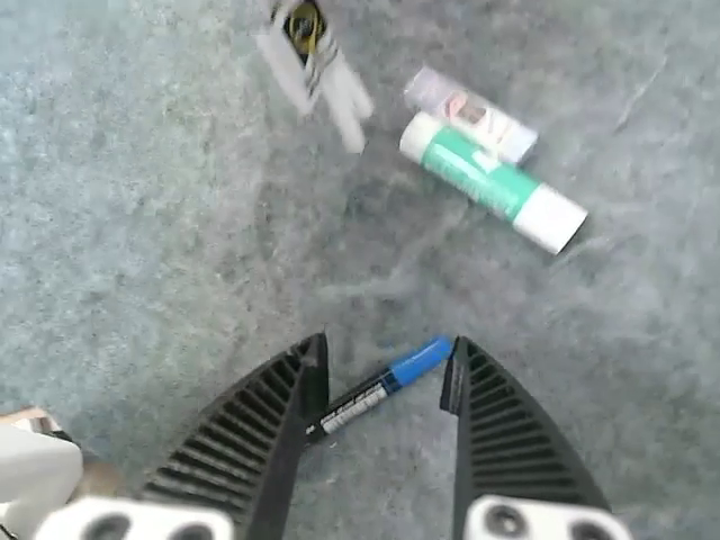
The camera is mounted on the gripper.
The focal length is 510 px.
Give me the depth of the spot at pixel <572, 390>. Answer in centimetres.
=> 19.7 centimetres or so.
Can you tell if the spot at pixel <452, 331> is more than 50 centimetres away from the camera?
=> no
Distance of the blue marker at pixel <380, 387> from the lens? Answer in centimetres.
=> Its depth is about 20.8 centimetres.
